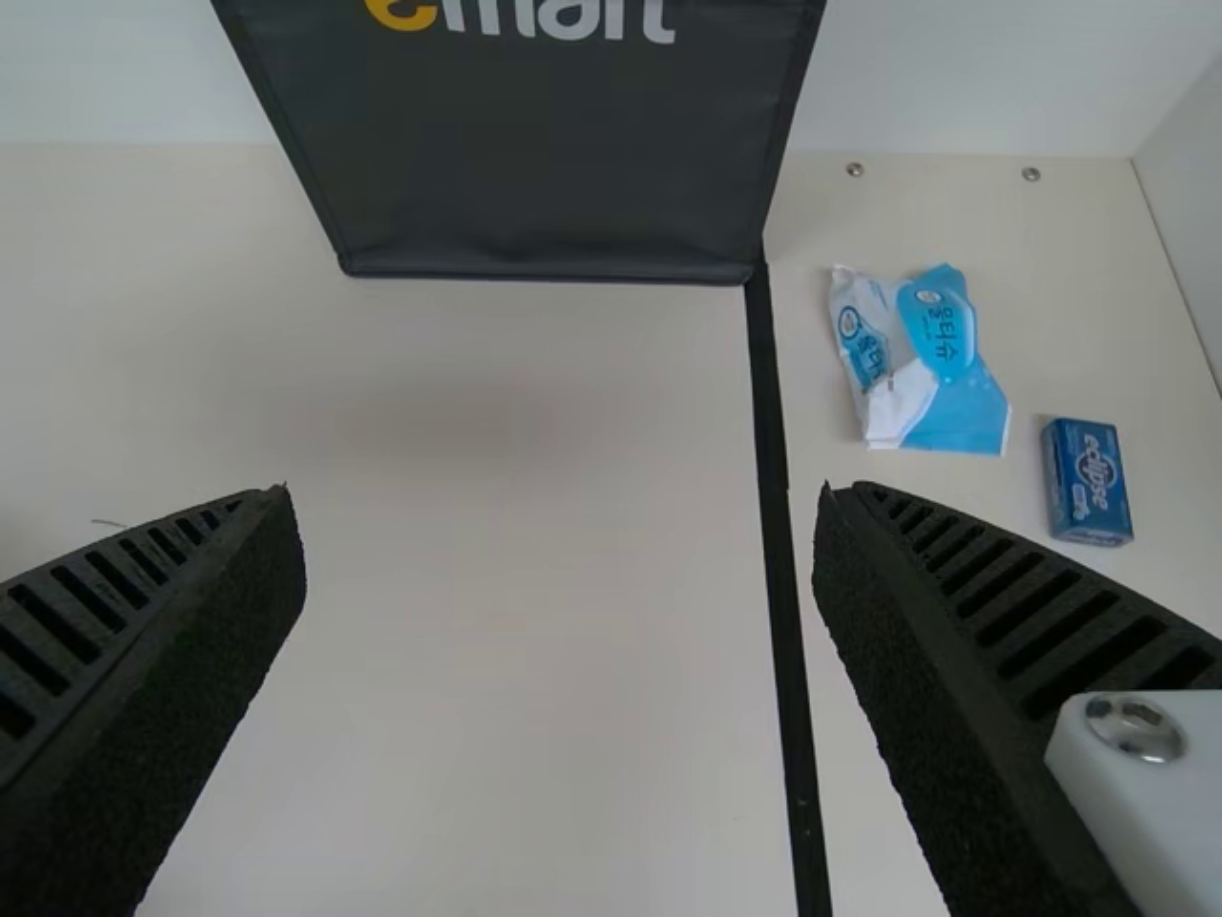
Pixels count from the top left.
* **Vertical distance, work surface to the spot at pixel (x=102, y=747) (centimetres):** 35.9
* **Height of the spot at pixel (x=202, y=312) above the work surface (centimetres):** 0.0
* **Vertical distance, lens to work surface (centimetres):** 43.1
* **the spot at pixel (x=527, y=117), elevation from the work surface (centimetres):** 13.7
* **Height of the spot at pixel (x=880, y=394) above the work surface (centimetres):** 4.2
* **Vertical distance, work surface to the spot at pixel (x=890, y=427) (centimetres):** 3.4
